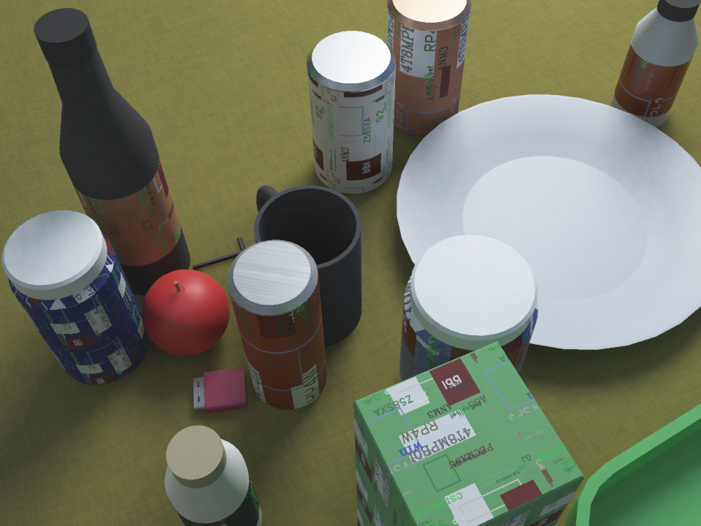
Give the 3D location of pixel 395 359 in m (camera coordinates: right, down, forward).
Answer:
(0.033, 0.070, 0.581)

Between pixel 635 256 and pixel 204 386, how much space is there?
344mm

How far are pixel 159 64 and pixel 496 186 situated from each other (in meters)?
0.346

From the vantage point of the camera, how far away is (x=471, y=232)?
641 millimetres

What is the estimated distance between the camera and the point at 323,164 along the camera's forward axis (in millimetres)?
652

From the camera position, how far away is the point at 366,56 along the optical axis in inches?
23.18

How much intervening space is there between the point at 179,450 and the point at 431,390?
16.0 centimetres

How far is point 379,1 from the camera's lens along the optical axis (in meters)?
0.820

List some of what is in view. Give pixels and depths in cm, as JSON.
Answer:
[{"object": "hex key", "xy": [222, 258], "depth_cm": 63.2}, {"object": "bottle", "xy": [658, 61], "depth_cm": 64.9}]

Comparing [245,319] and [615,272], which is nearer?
[245,319]

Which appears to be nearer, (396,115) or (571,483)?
(571,483)

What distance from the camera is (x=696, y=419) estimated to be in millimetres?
509

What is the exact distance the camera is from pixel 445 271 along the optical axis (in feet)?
1.526

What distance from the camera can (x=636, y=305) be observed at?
23.22 inches

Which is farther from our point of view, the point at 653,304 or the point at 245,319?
the point at 653,304

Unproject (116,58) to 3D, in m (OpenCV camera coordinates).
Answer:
(-0.227, -0.199, 0.777)

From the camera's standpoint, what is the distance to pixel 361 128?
0.605m

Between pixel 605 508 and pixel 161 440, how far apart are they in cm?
29.7
